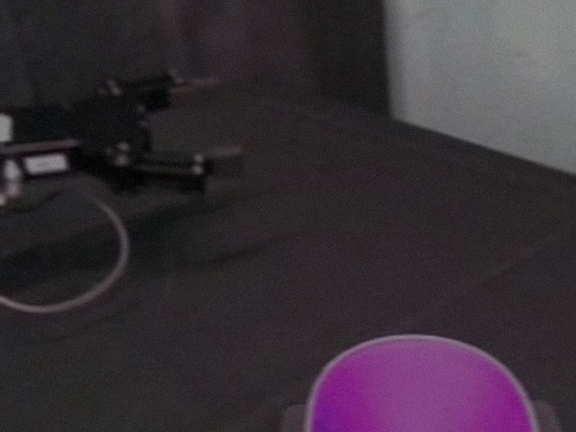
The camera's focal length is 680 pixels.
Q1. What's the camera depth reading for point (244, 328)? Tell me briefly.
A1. 40.2 cm from the camera.

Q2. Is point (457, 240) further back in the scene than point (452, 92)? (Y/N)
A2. N

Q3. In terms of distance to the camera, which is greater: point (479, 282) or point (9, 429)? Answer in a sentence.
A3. Point (479, 282) lies farther out.

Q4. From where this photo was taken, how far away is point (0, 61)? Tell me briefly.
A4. Close to 78.9 cm.

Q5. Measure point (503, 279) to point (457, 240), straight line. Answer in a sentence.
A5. It comes to 5.9 cm.

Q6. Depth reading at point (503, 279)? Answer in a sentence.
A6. Point (503, 279) sits about 40.7 cm away.

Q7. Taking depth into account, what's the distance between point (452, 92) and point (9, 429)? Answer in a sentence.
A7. That's roughly 82.2 cm.

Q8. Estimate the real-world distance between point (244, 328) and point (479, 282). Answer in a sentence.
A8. It comes to 14.4 cm.

